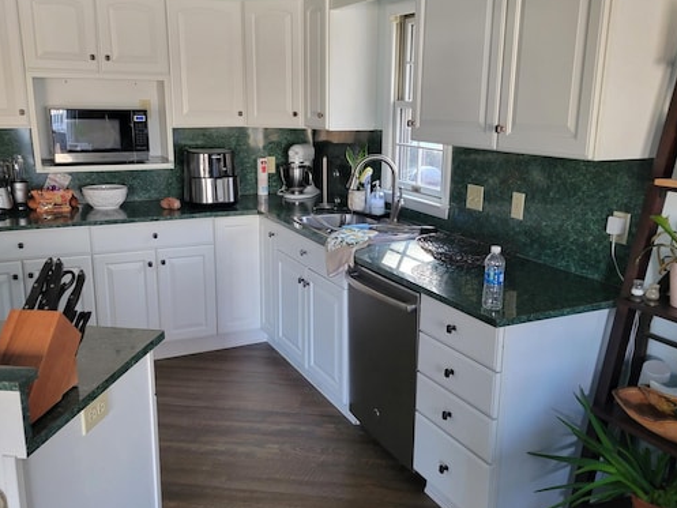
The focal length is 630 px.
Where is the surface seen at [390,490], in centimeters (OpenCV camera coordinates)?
(22, 99, 261)

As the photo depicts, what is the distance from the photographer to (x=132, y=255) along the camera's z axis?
3692mm

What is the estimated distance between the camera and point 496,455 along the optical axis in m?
2.12

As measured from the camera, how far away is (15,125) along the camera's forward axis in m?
3.53

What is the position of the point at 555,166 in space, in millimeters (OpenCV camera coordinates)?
(879, -353, 2540)

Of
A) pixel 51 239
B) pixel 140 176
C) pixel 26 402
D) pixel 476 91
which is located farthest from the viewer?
pixel 140 176

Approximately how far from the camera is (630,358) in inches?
87.1

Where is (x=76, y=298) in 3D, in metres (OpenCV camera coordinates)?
(-0.64, 0.11, 1.53)

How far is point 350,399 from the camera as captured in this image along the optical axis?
3058 mm

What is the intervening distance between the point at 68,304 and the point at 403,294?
1326mm

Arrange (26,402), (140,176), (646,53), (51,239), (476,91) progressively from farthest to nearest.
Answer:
(140,176) > (51,239) > (476,91) > (646,53) > (26,402)

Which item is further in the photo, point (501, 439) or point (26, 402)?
point (501, 439)

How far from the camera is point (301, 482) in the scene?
2.66 m

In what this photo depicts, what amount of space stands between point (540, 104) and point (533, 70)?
0.12 metres

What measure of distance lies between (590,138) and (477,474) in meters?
1.20

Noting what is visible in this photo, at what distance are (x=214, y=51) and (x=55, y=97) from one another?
3.27ft

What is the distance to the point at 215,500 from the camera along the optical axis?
8.34 feet

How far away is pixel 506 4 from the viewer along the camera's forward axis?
2.28 metres

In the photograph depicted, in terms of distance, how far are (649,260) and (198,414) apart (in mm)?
2258

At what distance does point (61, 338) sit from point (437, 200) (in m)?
2.28

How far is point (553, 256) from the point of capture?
259cm

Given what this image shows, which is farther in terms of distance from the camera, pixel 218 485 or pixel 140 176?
pixel 140 176
